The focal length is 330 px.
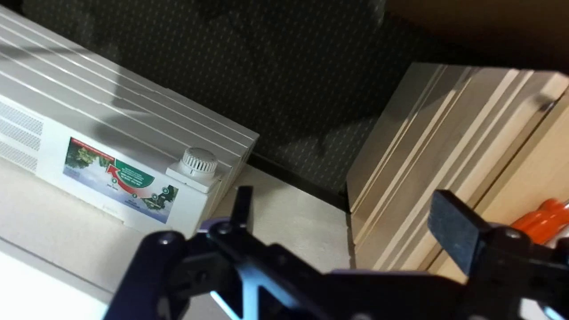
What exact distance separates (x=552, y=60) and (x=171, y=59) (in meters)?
1.040

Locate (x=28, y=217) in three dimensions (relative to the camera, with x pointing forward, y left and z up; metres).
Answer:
(0.501, 0.393, -0.086)

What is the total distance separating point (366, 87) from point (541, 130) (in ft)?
2.423

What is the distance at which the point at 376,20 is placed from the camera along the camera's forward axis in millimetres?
990

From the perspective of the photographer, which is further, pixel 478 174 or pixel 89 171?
pixel 89 171

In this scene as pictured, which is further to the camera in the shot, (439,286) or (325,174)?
(325,174)

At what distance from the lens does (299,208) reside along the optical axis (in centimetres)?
93.6

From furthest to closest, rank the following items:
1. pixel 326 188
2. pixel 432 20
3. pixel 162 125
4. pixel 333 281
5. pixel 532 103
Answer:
pixel 326 188
pixel 432 20
pixel 162 125
pixel 532 103
pixel 333 281

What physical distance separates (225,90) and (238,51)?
13.7cm

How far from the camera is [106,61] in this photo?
94.5 cm

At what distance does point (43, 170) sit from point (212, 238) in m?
0.616

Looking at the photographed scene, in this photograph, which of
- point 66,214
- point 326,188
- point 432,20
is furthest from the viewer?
point 326,188

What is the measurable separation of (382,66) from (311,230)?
0.559m

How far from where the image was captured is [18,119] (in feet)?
1.819

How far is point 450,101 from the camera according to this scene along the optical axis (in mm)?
539

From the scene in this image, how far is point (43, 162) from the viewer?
0.573 metres

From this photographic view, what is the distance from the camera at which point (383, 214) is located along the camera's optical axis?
1.912 feet

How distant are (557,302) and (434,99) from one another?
0.574 meters

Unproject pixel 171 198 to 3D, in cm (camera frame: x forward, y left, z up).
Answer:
(56.1, 19.4, -6.4)

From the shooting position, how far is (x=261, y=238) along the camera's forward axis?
733 millimetres

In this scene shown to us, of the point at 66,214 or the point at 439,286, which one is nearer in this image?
the point at 439,286

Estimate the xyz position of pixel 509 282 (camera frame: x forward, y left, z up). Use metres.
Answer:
(0.084, -0.058, -0.031)

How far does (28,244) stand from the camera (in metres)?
0.458
